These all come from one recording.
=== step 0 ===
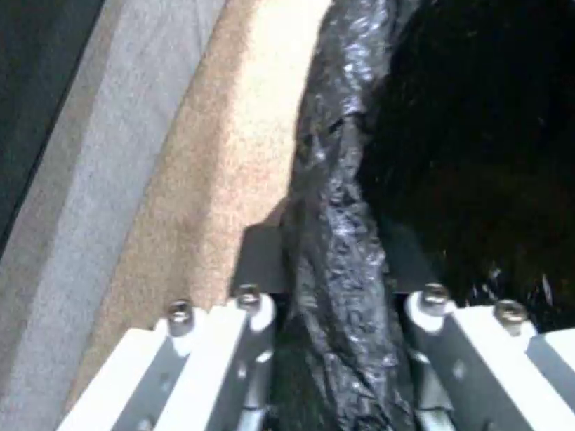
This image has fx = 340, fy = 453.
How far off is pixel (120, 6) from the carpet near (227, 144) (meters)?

0.164

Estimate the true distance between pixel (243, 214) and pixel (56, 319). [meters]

0.192

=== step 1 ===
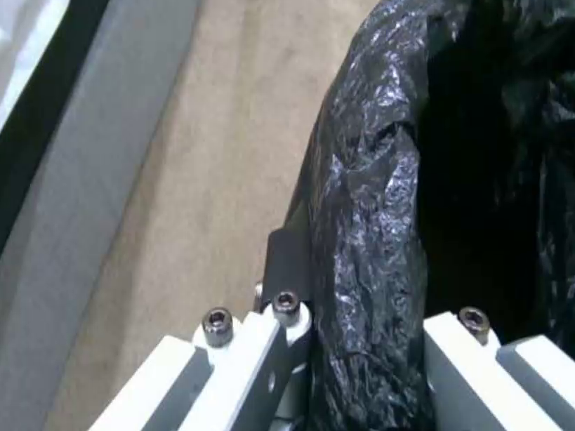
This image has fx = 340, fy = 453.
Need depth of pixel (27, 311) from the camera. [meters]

0.429

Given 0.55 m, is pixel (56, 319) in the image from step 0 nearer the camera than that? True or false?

True

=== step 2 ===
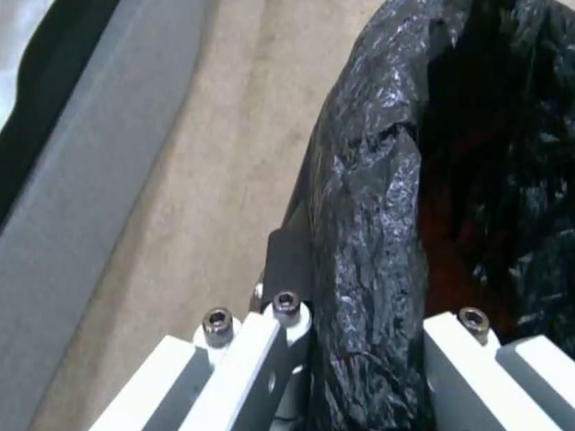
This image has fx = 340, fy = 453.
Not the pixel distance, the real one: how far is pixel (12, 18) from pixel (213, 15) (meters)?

0.555

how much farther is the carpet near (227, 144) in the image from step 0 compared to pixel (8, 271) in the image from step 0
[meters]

0.183

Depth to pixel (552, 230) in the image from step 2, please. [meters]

0.190

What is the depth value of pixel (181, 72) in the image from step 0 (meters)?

0.426

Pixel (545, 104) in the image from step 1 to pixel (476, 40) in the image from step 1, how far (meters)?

0.048

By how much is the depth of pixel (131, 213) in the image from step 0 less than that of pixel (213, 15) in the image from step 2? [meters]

0.434

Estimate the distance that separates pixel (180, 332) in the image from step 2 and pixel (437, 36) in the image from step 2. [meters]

0.454

